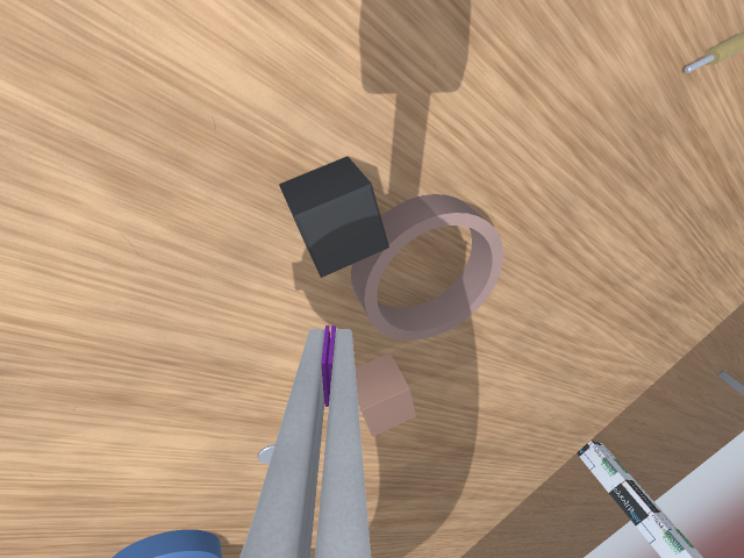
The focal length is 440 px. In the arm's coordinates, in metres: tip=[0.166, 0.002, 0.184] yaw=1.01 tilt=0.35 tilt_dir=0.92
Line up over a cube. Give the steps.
Cube: at (336, 215)
Spot straight below the gripper: (267, 192)
Gap right in the picture ≈ 0.024 m
Gap up in the picture ≈ 0.001 m
Picture right, in the arm's axes = (cos(yaw), sin(yaw)) = (cos(1.01), sin(1.01)) = (0.532, 0.847)
Picture up, in the arm's axes = (-sin(yaw), cos(yaw)) = (-0.847, 0.532)
Move = gap right · picture right + gap up · picture up = 0.024 · (0.532, 0.847) + 0.001 · (-0.847, 0.532) = (0.012, 0.021) m
Target = tip + move = (0.166, 0.002) + (0.012, 0.021) = (0.178, 0.023) m
Distance to move = √(0.012² + 0.021²) = 0.024 m
Lined up before the move (within 0.02 m)? 0.024 ≥ 0.02, so no
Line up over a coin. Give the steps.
Coin: at (265, 453)
Spot straight below the gripper: (267, 192)
Gap right in the picture ≈ -0.031 m
Gap up in the picture ≈ -0.210 m
Picture right, in the arm's axes = (cos(yaw), sin(yaw)) = (cos(1.01), sin(1.01)) = (0.532, 0.847)
Picture up, in the arm's axes = (-sin(yaw), cos(yaw)) = (-0.847, 0.532)
Move = gap right · picture right + gap up · picture up = -0.031 · (0.532, 0.847) + (-0.210) · (-0.847, 0.532) = (0.161, -0.138) m
Target = tip + move = (0.166, 0.002) + (0.161, -0.138) = (0.327, -0.136) m
Distance to move = √(0.161² + (-0.138)²) = 0.212 m
Lined up before the move (within 0.02 m)? 0.212 ≥ 0.02, so no
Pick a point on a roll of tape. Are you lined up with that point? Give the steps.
Roll of tape: at (455, 297)
Spot straight below the gripper: (267, 192)
Gap right in the picture ≈ 0.111 m
Gap up in the picture ≈ -0.091 m
Picture right, in the arm's axes = (cos(yaw), sin(yaw)) = (cos(1.01), sin(1.01)) = (0.532, 0.847)
Picture up, in the arm's axes = (-sin(yaw), cos(yaw)) = (-0.847, 0.532)
Move = gap right · picture right + gap up · picture up = 0.111 · (0.532, 0.847) + (-0.091) · (-0.847, 0.532) = (0.136, 0.046) m
Target = tip + move = (0.166, 0.002) + (0.136, 0.046) = (0.302, 0.048) m
Distance to move = √(0.136² + 0.046²) = 0.144 m
Lined up (within 0.02 m)? 0.144 ≥ 0.02, so no
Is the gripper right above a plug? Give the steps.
Plug: at (719, 52)
Spot straight below the gripper: (267, 192)
Gap right in the picture ≈ 0.269 m
Gap up in the picture ≈ 0.049 m
Picture right, in the arm's axes = (cos(yaw), sin(yaw)) = (cos(1.01), sin(1.01)) = (0.532, 0.847)
Picture up, in the arm's axes = (-sin(yaw), cos(yaw)) = (-0.847, 0.532)
Move = gap right · picture right + gap up · picture up = 0.269 · (0.532, 0.847) + 0.049 · (-0.847, 0.532) = (0.102, 0.254) m
Target = tip + move = (0.166, 0.002) + (0.102, 0.254) = (0.268, 0.256) m
Distance to move = √(0.102² + 0.254²) = 0.274 m
Lined up (within 0.02 m)? 0.274 ≥ 0.02, so no
